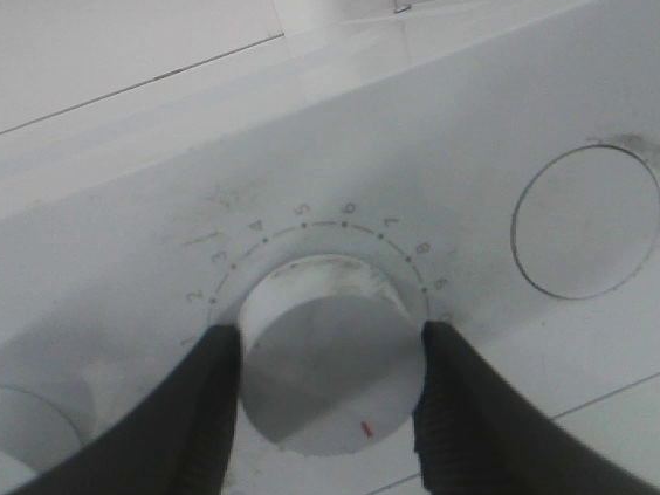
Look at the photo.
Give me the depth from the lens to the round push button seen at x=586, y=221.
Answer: 13cm
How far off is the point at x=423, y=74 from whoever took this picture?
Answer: 11cm
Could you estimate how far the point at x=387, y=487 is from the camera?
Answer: 15cm
